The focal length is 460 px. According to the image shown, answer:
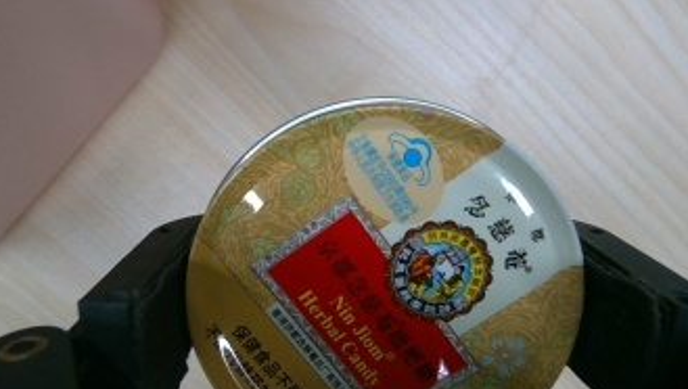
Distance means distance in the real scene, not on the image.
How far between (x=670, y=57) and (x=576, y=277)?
196 mm

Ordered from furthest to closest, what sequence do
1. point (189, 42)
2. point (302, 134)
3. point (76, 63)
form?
point (189, 42), point (76, 63), point (302, 134)

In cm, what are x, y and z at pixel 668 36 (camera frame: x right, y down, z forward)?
(14.7, -7.1, 21.1)

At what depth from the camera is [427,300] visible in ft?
0.23

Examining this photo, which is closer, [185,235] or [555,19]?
[185,235]

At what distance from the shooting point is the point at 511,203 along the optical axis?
0.220 feet

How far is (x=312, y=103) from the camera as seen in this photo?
8.00 inches

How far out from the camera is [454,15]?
203mm

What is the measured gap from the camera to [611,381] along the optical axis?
0.07 metres

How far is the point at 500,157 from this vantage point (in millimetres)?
66

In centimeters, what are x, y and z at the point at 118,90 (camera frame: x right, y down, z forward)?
(-9.1, -4.2, 18.2)

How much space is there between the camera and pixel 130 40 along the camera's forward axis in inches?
6.38

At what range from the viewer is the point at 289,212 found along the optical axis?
67 millimetres

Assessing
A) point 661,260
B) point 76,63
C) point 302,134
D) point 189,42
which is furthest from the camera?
point 661,260

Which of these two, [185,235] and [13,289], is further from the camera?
[13,289]

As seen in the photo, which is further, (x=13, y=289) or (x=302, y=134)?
(x=13, y=289)

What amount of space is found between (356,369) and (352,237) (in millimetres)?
22

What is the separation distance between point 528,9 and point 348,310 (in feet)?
0.61

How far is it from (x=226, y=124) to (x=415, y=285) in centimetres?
15.4

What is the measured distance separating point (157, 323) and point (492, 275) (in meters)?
0.05

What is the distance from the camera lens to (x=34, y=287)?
204 millimetres

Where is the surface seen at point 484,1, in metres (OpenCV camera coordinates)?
(0.061, -0.085, 0.203)

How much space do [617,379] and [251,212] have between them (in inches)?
2.41
